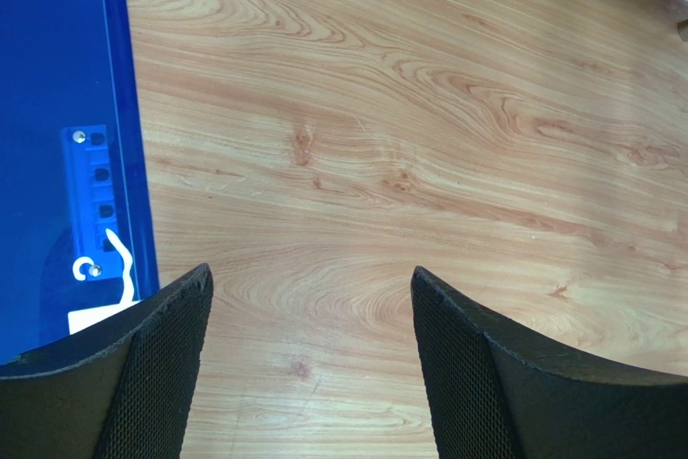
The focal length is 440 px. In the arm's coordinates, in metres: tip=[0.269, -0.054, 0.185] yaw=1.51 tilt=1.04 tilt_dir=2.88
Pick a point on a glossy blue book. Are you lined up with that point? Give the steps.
Glossy blue book: pixel (15, 254)
Where the gripper would land if lowered straight down: (234, 275)
Gap right in the picture ≈ -0.137 m
Gap up in the picture ≈ 0.011 m
Picture right, in the arm's axes = (cos(yaw), sin(yaw)) = (cos(1.51), sin(1.51)) = (0.061, 0.998)
Picture up, in the arm's axes = (-sin(yaw), cos(yaw)) = (-0.998, 0.061)
Move = gap right × picture right + gap up × picture up = -0.137 × (0.061, 0.998) + 0.011 × (-0.998, 0.061) = (-0.019, -0.136) m
Target = tip + move = (0.269, -0.054) + (-0.019, -0.136) = (0.250, -0.190) m
Length of the move = √((-0.019)² + (-0.136)²) = 0.137 m
Lined up (within 0.02 m)? 0.137 ≥ 0.02, so no
